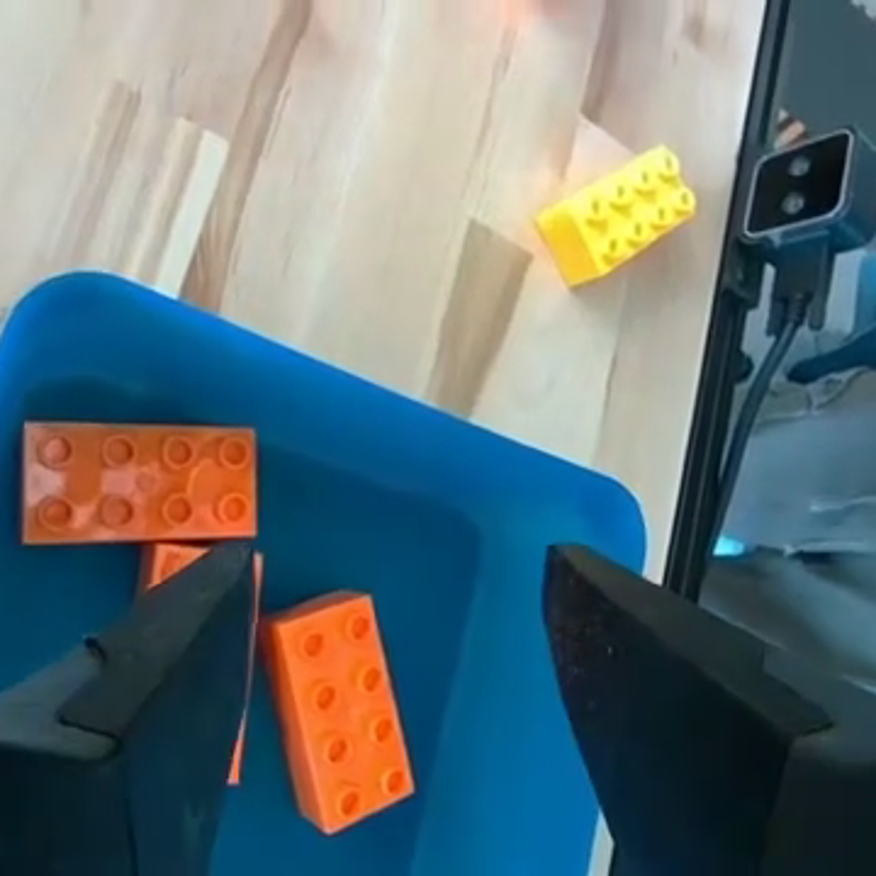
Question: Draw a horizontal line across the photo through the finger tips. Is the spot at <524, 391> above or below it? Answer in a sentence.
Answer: The spot at <524, 391> appears above the finger tips in the photo.

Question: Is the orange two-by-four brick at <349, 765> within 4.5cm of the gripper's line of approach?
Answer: Nope.

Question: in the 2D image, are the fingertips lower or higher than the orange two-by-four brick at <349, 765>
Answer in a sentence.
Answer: The fingertips are higher in the 2D image.

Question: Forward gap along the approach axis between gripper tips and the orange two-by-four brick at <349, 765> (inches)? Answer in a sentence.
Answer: Counting only the direction the gripper points, the orange two-by-four brick at <349, 765> is ahead of the jaw tips by 3.5in.

